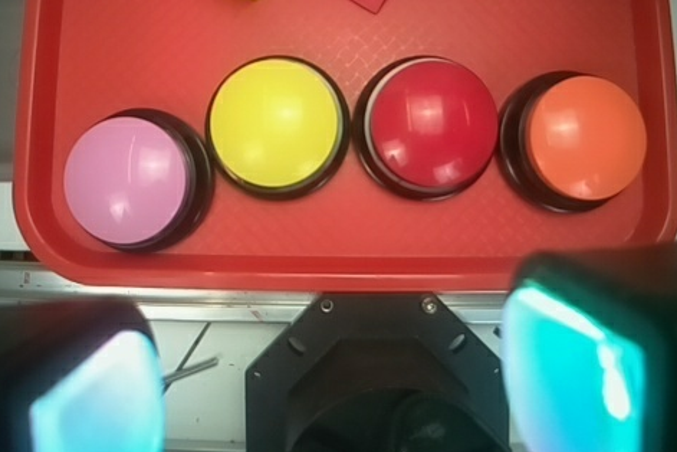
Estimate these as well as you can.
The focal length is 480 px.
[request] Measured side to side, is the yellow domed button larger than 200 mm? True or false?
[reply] False
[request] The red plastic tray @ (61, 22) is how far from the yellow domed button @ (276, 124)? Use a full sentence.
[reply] The red plastic tray lies at a distance from the yellow domed button of about 164 mm.
